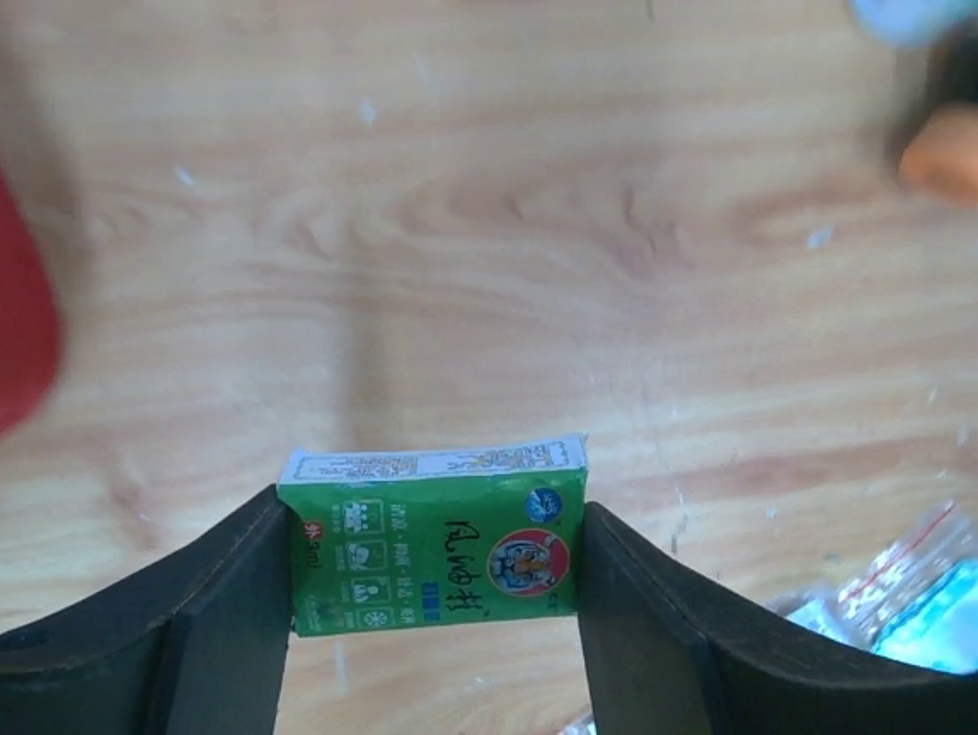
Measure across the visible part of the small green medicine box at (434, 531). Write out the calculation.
Real size ≈ 3.3 cm
Opposite edges: (430, 450), (440, 625)
Size in the image = √((440 − 430)² + (625 − 450)²) = 175 px
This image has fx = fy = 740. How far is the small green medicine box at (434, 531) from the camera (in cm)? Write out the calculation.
Distance = focal length × real size ÷ size in the image = 740 × 3.3 ÷ 175 = 14.0 cm
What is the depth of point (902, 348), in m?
0.270
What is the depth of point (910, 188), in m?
0.260
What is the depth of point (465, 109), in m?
0.246
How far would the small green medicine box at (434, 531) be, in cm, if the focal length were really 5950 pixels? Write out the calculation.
Distance = focal length × real size ÷ size in the image = 5950 × 3.3 ÷ 175 = 112.2 cm
